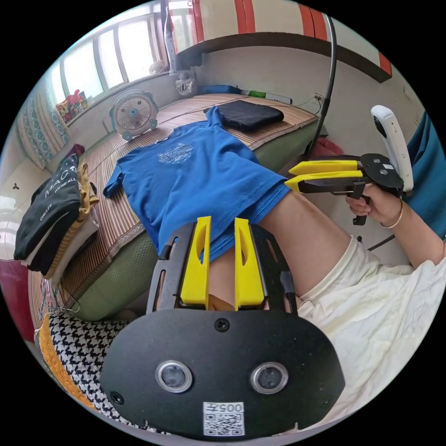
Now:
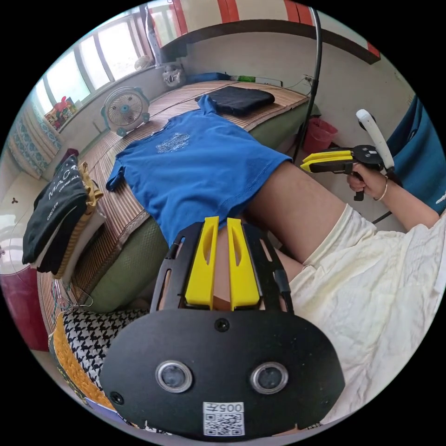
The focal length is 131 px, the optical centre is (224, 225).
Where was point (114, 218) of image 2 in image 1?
[107, 228]
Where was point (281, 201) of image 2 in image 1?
[283, 233]
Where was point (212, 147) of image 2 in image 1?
[214, 164]
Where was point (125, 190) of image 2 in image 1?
[121, 199]
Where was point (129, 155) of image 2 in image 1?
[130, 162]
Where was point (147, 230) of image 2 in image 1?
[139, 245]
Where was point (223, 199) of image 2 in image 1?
moved
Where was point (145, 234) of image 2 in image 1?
[136, 250]
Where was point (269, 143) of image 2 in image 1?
[274, 163]
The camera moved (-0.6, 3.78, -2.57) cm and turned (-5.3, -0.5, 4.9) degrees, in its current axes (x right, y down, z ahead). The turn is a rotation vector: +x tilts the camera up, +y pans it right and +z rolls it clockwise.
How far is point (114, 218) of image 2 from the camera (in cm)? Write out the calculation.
Match in image 1: (107, 228)
Lens distortion: too large to triangulate
Depth by eye ≈ 40.6 cm
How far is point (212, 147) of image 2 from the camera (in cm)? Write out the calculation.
Match in image 1: (214, 164)
Lens distortion: too large to triangulate
Depth by eye ≈ 44.2 cm
